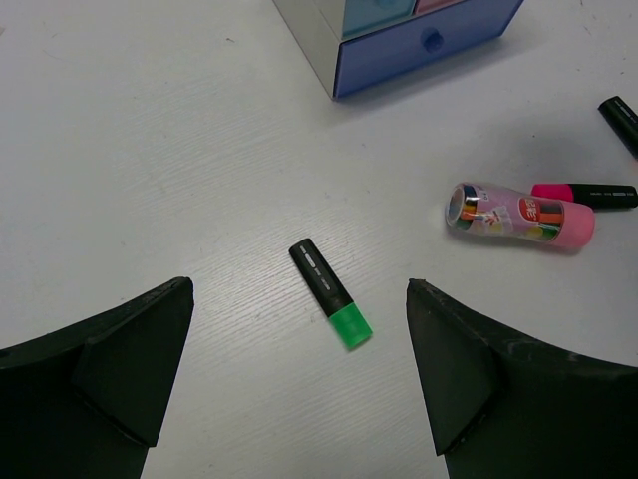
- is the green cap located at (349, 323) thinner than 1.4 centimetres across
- No.
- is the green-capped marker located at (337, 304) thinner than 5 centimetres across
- Yes.
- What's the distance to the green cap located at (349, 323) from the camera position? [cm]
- 33.8 centimetres.
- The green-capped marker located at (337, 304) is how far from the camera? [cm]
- 34.2 centimetres.
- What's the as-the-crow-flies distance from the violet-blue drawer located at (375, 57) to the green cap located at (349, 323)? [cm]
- 26.3 centimetres.
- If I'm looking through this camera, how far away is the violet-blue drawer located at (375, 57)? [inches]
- 15.4 inches.
